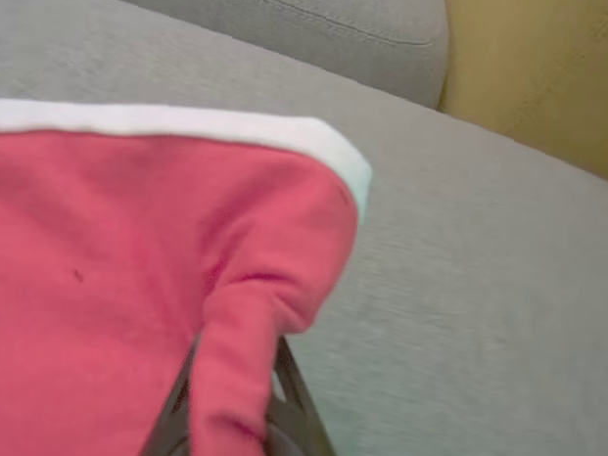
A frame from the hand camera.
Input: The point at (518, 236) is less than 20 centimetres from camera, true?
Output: no
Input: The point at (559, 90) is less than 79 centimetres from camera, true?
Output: yes
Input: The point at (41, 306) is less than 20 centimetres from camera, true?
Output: yes
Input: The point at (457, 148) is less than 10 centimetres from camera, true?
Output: no
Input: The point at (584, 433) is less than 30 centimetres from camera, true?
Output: yes
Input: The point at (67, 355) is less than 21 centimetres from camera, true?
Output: yes
